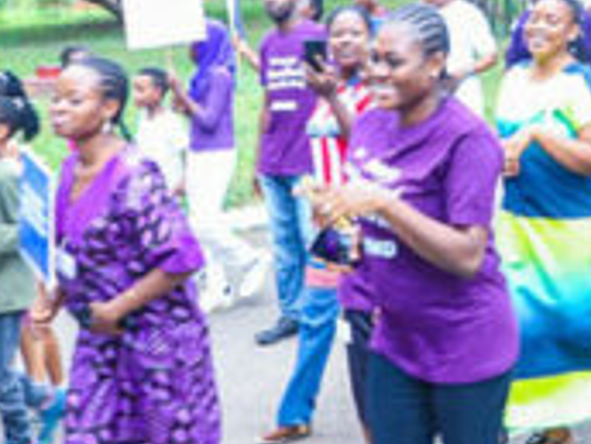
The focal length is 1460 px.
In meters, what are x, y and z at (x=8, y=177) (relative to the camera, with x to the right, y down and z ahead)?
(-1.19, -0.20, 6.52)

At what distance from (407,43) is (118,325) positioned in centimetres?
126

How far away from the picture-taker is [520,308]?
17.8 feet

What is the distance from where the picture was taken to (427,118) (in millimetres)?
4033

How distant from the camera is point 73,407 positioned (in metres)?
4.60

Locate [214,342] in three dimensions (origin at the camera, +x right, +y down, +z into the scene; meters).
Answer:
(-0.41, 0.64, 8.13)

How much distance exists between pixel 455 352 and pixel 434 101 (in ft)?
2.29

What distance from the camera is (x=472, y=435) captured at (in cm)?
403

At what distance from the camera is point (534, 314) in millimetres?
5415

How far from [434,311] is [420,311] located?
0.04 meters

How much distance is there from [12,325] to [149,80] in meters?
2.45

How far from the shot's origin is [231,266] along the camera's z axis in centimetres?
924

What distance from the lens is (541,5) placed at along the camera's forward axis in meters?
5.32

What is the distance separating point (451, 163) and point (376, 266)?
0.36 m

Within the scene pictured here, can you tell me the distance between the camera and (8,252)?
6474 millimetres

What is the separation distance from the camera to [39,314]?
16.0 ft

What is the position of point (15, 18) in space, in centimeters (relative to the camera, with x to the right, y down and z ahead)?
(-790, -587, 4383)
